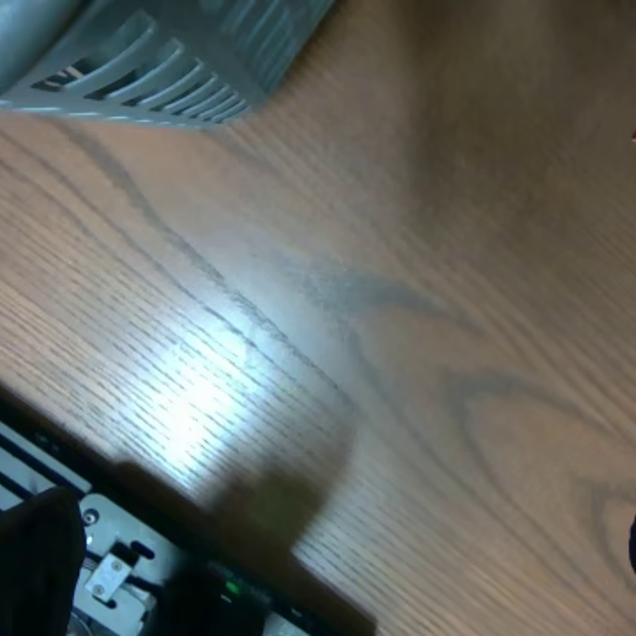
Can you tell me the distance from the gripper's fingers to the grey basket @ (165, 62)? 11.8 centimetres
